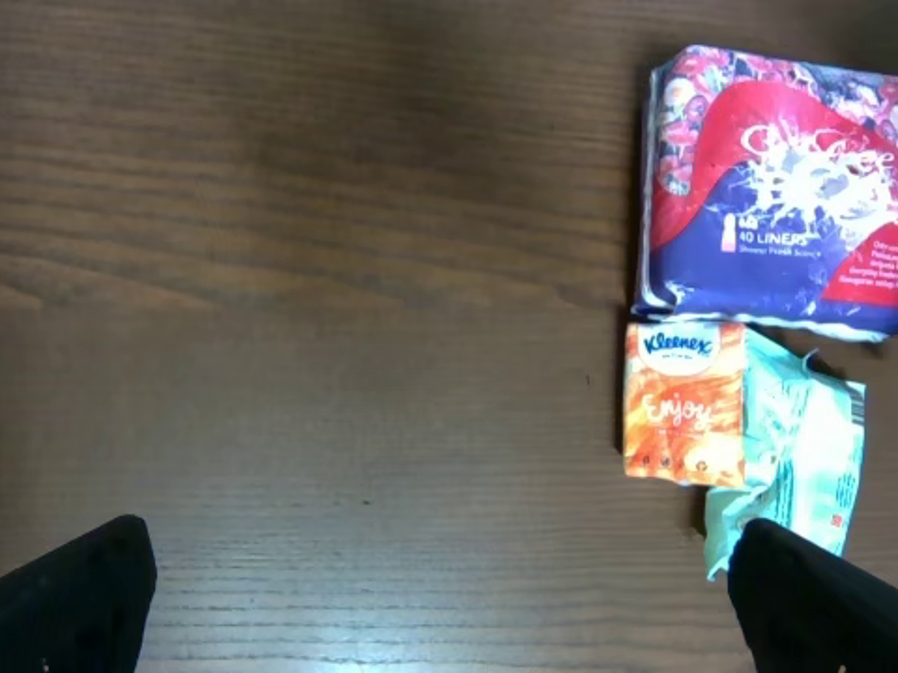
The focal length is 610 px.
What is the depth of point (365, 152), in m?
0.299
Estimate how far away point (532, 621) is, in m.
0.294
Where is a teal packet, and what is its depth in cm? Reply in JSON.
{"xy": [805, 408], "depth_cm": 28.5}
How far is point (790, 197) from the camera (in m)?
0.264
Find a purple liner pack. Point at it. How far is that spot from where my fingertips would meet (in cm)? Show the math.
Where the fingertips would meet: pixel (432, 553), depth ≈ 9.5 cm
Purple liner pack: pixel (781, 189), depth ≈ 26.4 cm
Ahead = object depth - fingertip depth = 26.4 - 9.5 = 16.9 cm
Right of the fingertips ≈ 15.0 cm
Down from the fingertips ≈ -9.9 cm
Total distance = sqrt(ahead^2 + right^2 + down^2) = sqrt(16.9^2 + 15.0^2 + (-9.9)^2) = 24.7 cm
